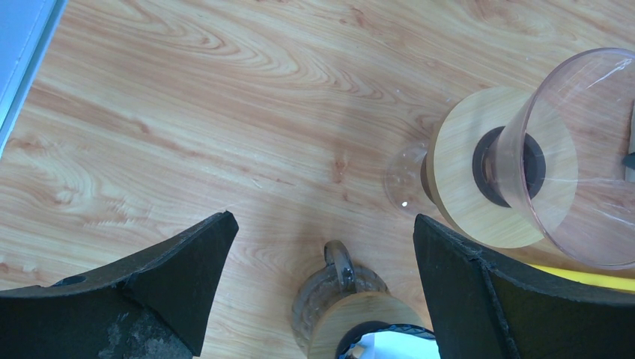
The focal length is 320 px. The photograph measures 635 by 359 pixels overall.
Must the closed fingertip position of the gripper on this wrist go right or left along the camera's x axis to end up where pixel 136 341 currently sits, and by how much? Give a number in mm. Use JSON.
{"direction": "left", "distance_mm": 43}

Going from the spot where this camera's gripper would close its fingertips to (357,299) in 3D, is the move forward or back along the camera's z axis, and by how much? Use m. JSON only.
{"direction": "forward", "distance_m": 0.101}

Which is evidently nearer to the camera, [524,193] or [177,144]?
[524,193]

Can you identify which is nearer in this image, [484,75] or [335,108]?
[335,108]

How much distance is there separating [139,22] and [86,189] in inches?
7.17

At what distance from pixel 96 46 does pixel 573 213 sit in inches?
18.02

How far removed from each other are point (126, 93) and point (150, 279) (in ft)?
1.05

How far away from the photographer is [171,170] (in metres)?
0.34

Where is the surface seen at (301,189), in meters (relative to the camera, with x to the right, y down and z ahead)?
(-0.024, 0.008, 0.356)

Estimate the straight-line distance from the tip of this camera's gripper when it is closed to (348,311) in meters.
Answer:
0.13

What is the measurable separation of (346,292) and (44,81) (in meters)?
0.36

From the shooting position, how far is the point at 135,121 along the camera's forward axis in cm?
33.3

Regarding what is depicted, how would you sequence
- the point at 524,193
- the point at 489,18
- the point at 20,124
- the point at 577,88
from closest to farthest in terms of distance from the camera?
the point at 524,193, the point at 577,88, the point at 20,124, the point at 489,18

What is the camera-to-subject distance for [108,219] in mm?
324

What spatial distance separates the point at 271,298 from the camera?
345 millimetres

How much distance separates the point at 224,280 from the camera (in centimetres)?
33.8

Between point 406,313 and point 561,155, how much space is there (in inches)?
6.70

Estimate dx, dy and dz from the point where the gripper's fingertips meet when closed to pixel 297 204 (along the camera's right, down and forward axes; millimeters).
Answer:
(-27, 7, 205)

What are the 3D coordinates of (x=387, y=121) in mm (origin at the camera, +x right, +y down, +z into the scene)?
(74, -71, 376)

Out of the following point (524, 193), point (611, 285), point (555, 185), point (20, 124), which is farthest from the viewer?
point (611, 285)

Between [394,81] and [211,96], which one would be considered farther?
[394,81]

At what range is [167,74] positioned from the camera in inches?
13.39

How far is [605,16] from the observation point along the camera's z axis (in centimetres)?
43.2

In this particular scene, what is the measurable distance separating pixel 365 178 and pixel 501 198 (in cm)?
16.1

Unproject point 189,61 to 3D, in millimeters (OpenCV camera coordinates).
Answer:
(-144, -129, 344)

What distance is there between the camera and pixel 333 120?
36.6cm

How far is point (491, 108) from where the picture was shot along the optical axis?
0.776 ft
